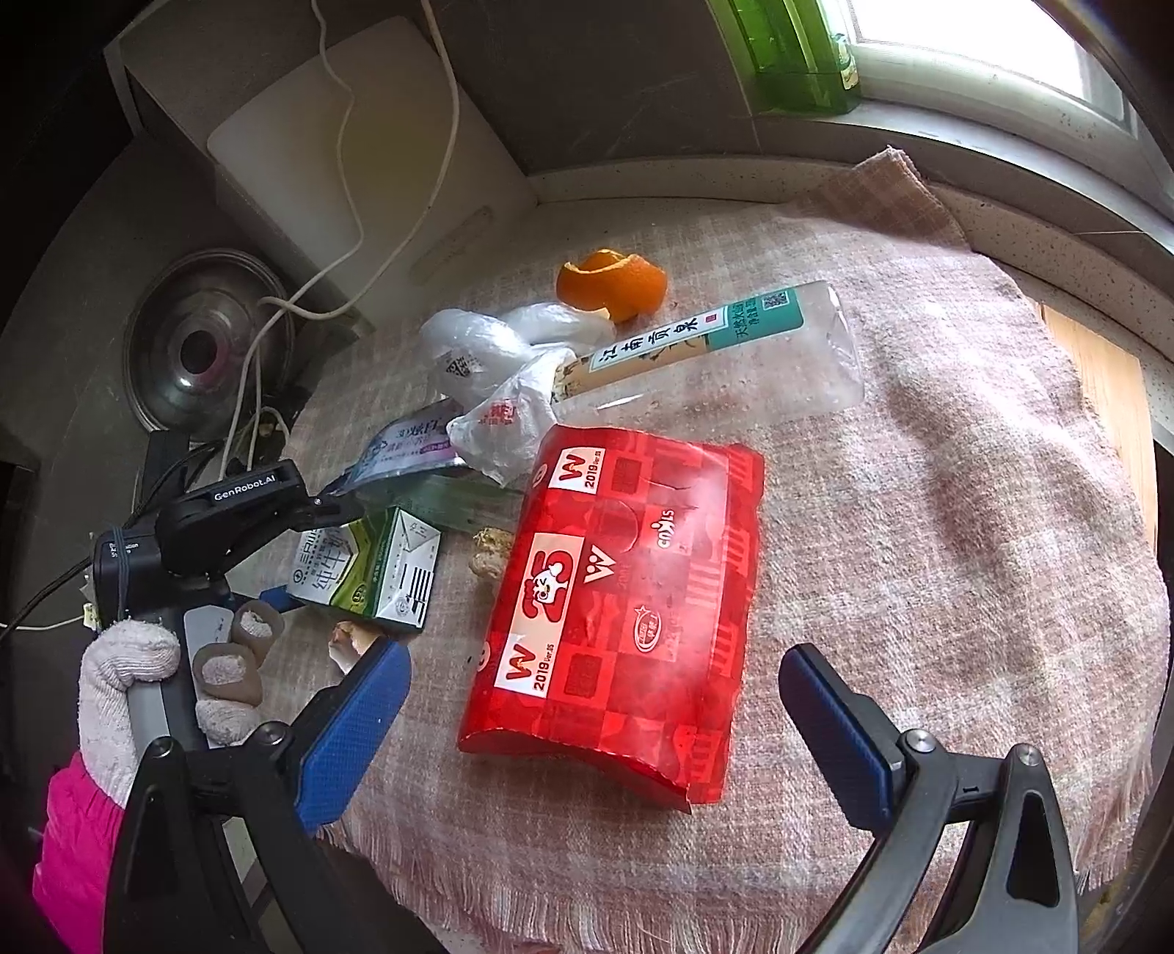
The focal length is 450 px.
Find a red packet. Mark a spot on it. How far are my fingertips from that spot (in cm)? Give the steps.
Where the fingertips would meet: at (595, 632), depth ≈ 12.9 cm
Red packet: at (613, 650), depth ≈ 13.6 cm
Ahead = object depth - fingertip depth = 13.6 - 12.9 = 0.7 cm
Right of the fingertips ≈ 0.6 cm
Down from the fingertips ≈ 0.8 cm
Total distance = √(ahead² + right² + down²) = √(0.7² + 0.6² + 0.8²) = 1.2 cm
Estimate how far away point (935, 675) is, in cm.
12.7
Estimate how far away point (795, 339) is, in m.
0.229
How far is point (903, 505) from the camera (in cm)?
16.2
